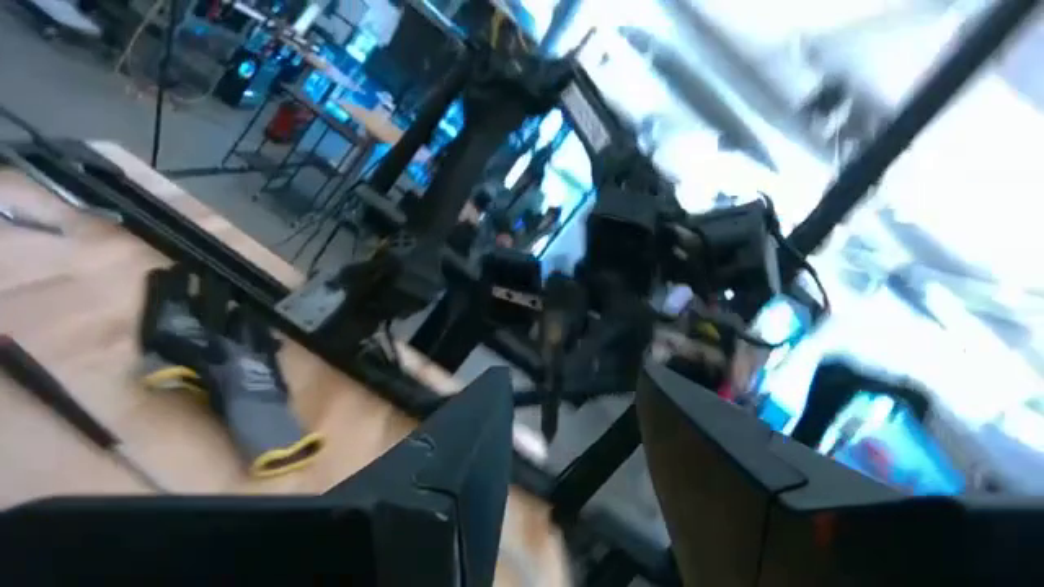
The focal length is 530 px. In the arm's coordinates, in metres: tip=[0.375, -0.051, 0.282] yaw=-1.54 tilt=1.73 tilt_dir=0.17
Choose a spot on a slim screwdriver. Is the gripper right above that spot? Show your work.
Slim screwdriver: pixel (20, 366)
Spot straight below the gripper: below the picture
Offset right in the picture ≈ -0.235 m
Offset up in the picture ≈ 0.234 m
Picture right, in the arm's axes = (cos(yaw), sin(yaw)) = (cos(-1.54), sin(-1.54)) = (0.031, -1.000)
Picture up, in the arm's axes = (-sin(yaw), cos(yaw)) = (1.000, 0.031)
Move = offset right * picture right + offset up * picture up = -0.235 * (0.031, -1.000) + 0.234 * (1.000, 0.031) = (0.227, 0.242) m
New position = tip + move = (0.375, -0.051) + (0.227, 0.242) = (0.602, 0.191) m
Distance to move = sqrt(0.227^2 + 0.242^2) = 0.332 m
Lined up (within 0.02 m)? 0.332 >= 0.02, so no
